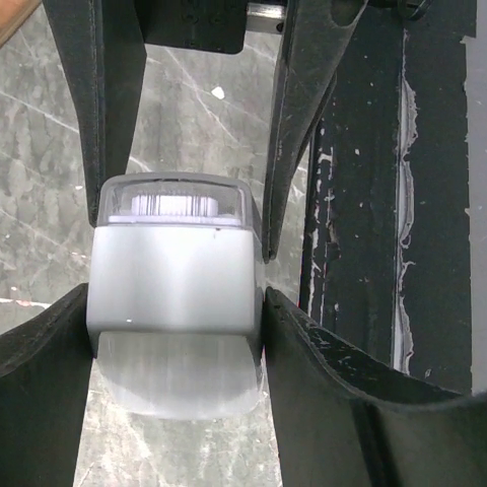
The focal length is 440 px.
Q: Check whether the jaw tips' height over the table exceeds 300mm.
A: nope
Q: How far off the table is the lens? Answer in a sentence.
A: The camera is 300mm above the table.
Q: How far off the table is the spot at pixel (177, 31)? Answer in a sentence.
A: The spot at pixel (177, 31) is 152mm above the table.
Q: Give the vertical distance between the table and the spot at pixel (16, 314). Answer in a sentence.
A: The spot at pixel (16, 314) is 0mm above the table.
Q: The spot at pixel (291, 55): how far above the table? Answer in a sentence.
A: The spot at pixel (291, 55) is 198mm above the table.
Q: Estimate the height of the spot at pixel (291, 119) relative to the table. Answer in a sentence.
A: The spot at pixel (291, 119) is 187mm above the table.
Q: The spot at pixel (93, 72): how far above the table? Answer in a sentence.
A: Relative to the table, the height of the spot at pixel (93, 72) is 184mm.
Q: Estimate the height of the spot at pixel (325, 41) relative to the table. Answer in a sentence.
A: Relative to the table, the height of the spot at pixel (325, 41) is 201mm.
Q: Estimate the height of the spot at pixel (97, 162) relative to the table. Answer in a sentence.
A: Relative to the table, the height of the spot at pixel (97, 162) is 167mm.
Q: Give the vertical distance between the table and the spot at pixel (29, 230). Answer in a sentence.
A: Measured up from the table, the spot at pixel (29, 230) is at 0mm.
